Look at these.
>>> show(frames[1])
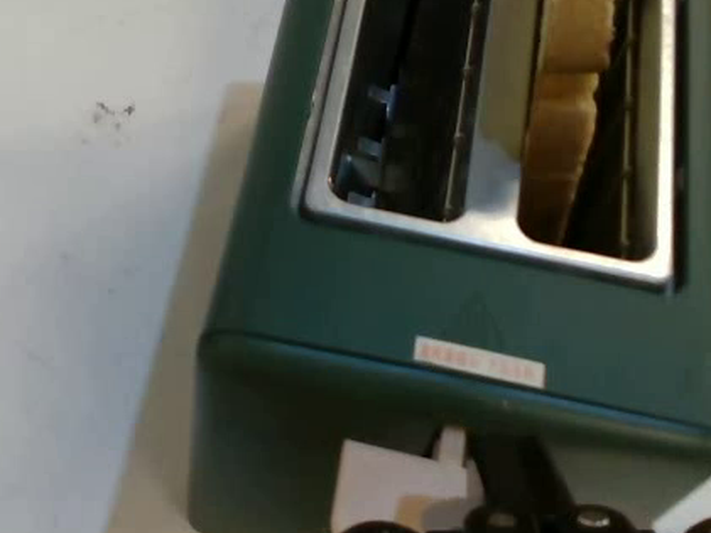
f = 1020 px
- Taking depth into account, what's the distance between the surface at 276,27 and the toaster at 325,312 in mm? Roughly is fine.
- Straight line: 280 millimetres.
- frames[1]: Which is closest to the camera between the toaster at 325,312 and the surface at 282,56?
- The closer one is the toaster at 325,312.
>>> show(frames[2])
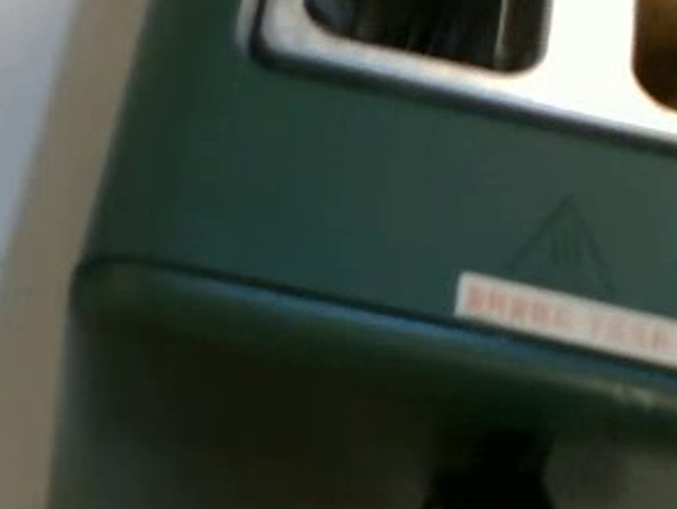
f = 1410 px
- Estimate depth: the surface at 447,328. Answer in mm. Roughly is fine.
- Approximately 172 millimetres.
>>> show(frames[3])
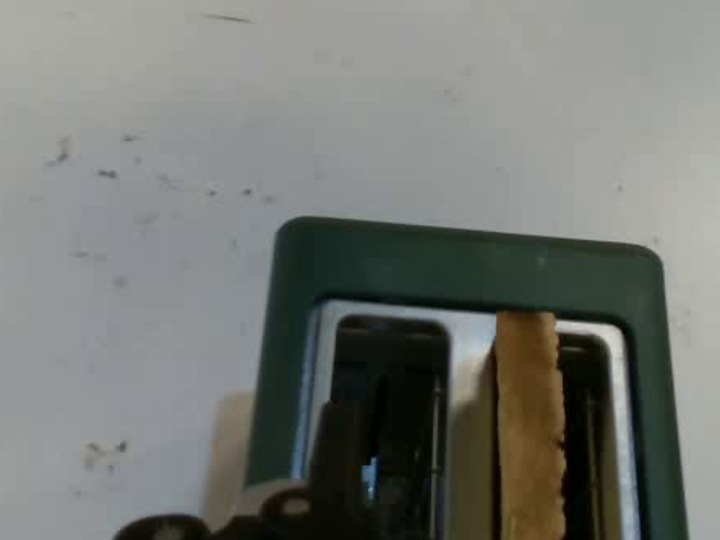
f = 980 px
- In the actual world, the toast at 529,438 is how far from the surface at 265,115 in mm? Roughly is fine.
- ~333 millimetres
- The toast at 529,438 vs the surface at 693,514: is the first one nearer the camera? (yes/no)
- yes
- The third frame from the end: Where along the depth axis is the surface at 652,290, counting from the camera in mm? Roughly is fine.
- It's about 245 millimetres away.
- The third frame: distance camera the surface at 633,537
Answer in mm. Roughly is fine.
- 264 millimetres from the camera.
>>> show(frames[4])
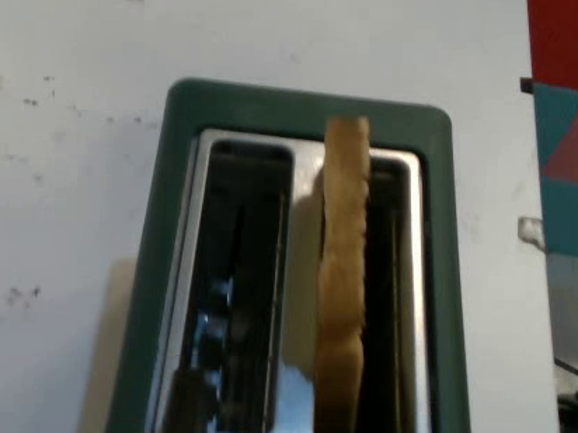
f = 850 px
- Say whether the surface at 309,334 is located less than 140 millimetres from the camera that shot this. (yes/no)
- no
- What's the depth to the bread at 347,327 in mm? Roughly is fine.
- About 274 millimetres.
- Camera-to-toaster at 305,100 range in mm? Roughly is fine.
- Approximately 367 millimetres.
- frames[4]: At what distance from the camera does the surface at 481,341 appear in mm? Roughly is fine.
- Approximately 493 millimetres.
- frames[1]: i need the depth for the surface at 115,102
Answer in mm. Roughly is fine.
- Close to 444 millimetres.
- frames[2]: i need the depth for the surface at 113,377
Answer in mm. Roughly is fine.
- About 182 millimetres.
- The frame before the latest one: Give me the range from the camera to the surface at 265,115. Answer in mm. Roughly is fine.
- 522 millimetres from the camera.
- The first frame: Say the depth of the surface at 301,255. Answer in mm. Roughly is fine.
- Its depth is about 235 millimetres.
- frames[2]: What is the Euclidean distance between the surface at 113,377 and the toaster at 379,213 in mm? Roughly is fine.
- The distance is about 41 millimetres.
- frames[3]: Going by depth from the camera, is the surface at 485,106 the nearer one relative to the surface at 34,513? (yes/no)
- no
